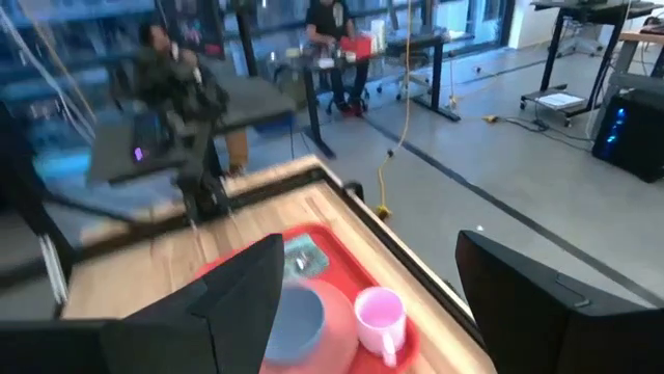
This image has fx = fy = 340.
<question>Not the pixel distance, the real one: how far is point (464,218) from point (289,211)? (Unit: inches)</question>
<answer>About 59.9 inches.</answer>
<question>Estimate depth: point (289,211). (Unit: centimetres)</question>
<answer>The depth is 98.4 centimetres.</answer>
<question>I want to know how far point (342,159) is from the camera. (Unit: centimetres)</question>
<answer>It's 299.1 centimetres away.</answer>
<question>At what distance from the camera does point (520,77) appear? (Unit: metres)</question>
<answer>Its depth is about 4.274 metres.</answer>
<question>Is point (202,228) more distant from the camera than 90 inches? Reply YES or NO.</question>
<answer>NO.</answer>
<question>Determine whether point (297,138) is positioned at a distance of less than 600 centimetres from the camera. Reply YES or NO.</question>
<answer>YES.</answer>
